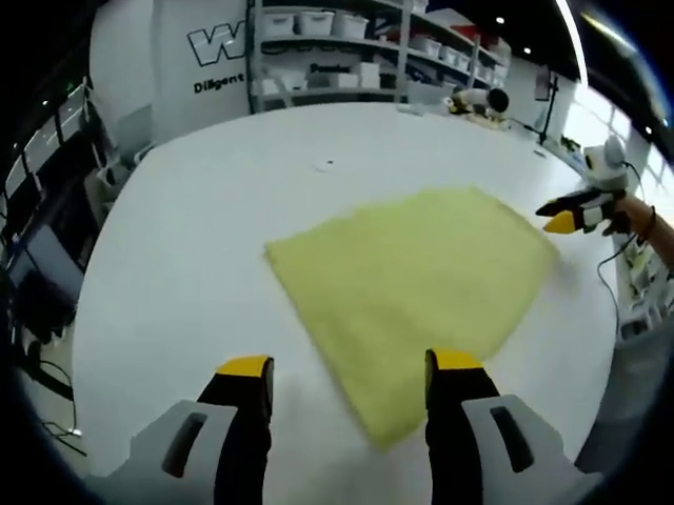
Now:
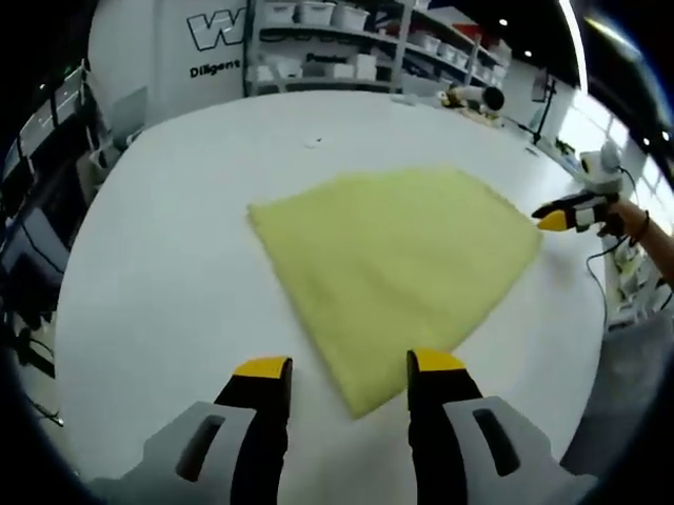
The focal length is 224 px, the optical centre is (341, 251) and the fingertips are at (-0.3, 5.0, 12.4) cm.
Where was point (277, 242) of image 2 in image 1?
[295, 281]
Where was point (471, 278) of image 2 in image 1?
[488, 304]
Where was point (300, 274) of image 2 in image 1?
[320, 312]
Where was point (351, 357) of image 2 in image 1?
[371, 389]
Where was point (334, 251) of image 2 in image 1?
[352, 288]
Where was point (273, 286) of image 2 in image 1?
[293, 325]
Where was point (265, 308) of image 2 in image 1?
[287, 347]
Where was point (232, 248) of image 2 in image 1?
[250, 288]
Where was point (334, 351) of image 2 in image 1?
[355, 385]
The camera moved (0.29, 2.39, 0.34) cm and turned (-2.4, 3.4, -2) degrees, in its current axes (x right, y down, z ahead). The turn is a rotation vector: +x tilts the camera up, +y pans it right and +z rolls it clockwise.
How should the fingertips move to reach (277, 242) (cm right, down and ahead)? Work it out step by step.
Match in image 1: (295, 281)
Lens distortion: small
With the camera's turn undone = (295, 281) rotated by (2.4, -3.4, 2) degrees = (280, 270)
Disparity in y = 270 − 242 = 28 px
Pixels from centre = 270 − 251 = 19 px
Depth = (focal length × move down − pixels from centre × move ahead) ÷ disparity = (224 × 2.39 − 19 × 0.34) ÷ 28 = (535.36 − 6.46) ÷ 28 = 528.9 ÷ 28 = 18.9 cm
Right of the camera = (x − centre x) × depth ÷ focal length = (277 − 341) × 18.9 ÷ 224 = -5.4 cm
Down from the camera = (y − centre y) × depth ÷ focal length = (242 − 251) × 18.9 ÷ 224 = -0.8 cm
Offset = (right, down, depth) − fingertips = (-5.4, -0.8, 18.9) − (-0.3, 5.0, 12.4) = (-5.1, -5.8, 6.5) cm
Is that point where the fingertips would close? no
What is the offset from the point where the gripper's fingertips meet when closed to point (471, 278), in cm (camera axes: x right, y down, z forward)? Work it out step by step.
Match in image 1: (488, 304)
Lens distortion: too large to triangulate
Estimated depth ≈ 19.4 cm
Right of the camera ≈ 12.9 cm
Down from the camera ≈ 2.6 cm
Offset = (right, down, depth) − fingertips = (12.9, 2.6, 19.4) − (-0.3, 5.0, 12.4) = (13.2, -2.4, 7.0) cm
Is that point where the fingertips would close? no
